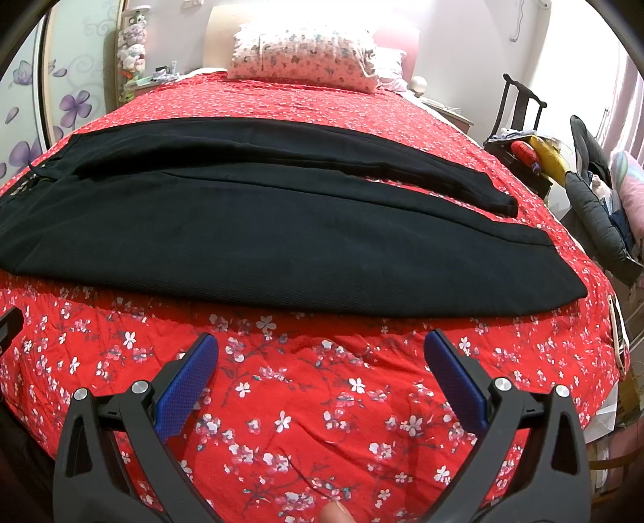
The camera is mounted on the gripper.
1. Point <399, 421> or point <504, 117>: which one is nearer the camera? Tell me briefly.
Point <399, 421> is closest.
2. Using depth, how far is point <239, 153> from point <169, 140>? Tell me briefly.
Around 0.094 m.
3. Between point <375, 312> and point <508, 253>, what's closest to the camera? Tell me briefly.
Point <375, 312>, I think.
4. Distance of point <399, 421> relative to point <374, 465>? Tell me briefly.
0.027 m or so.
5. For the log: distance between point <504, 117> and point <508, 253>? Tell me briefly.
About 1.792 m.
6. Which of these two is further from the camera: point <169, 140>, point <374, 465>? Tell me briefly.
I'd go with point <169, 140>.
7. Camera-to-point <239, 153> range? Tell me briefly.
Roughly 0.250 m.
